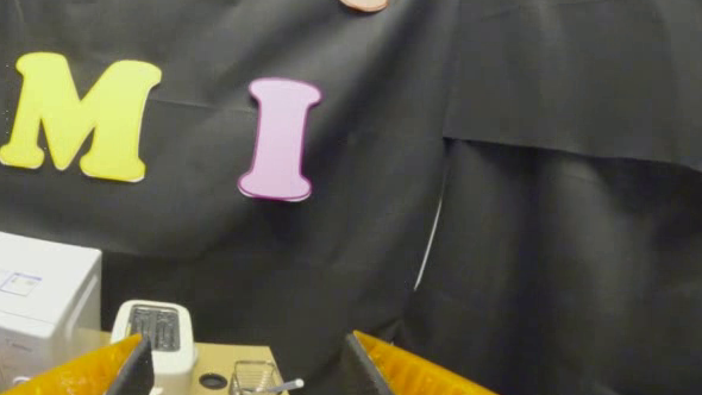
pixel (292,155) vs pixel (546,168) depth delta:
146 mm
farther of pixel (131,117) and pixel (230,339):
pixel (230,339)
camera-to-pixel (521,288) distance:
733 mm
